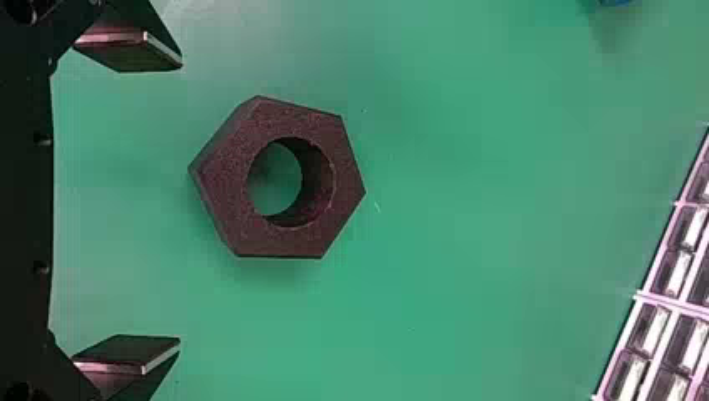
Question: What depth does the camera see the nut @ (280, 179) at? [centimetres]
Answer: 24.7 cm.

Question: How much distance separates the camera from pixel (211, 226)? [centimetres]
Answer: 22.8 cm.

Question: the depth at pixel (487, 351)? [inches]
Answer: 15.1 in.

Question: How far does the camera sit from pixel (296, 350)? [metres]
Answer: 0.268 m.

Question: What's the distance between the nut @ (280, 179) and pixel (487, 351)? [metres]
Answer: 0.292 m.

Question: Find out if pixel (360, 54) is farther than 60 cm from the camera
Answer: No.

